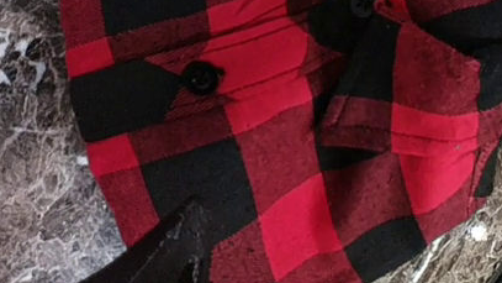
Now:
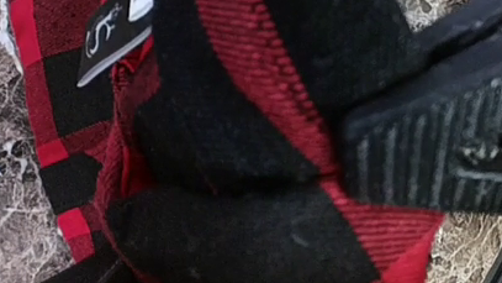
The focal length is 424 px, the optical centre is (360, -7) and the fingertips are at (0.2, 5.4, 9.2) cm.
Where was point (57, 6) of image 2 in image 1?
out of view
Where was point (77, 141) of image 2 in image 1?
[132, 42]
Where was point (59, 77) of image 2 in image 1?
out of view
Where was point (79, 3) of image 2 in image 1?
out of view
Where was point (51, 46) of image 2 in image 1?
out of view
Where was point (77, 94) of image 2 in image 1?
out of view
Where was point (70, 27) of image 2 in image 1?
out of view
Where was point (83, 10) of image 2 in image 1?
out of view
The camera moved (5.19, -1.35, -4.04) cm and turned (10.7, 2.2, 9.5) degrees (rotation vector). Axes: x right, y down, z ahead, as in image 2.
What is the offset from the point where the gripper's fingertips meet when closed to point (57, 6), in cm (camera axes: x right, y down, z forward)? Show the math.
In image 1: out of view, so can't triangulate
Depth ≈ 19.6 cm
Right of the camera ≈ -17.1 cm
Down from the camera ≈ 0.7 cm
Offset = (right, down, depth) − fingertips = (-17.1, 0.7, 19.6) − (0.2, 5.4, 9.2) = (-17.3, -4.7, 10.4) cm
If I closed now, would that point be between the fingertips? no
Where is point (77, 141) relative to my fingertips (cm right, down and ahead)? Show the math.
In image 1: (132, 42)
Lens distortion: too large to triangulate
Depth ≈ 17.6 cm
Right of the camera ≈ -14.7 cm
Down from the camera ≈ 7.6 cm
Offset = (right, down, depth) − fingertips = (-14.7, 7.6, 17.6) − (0.2, 5.4, 9.2) = (-14.9, 2.2, 8.4) cm
If I closed now, would that point be between the fingertips? no
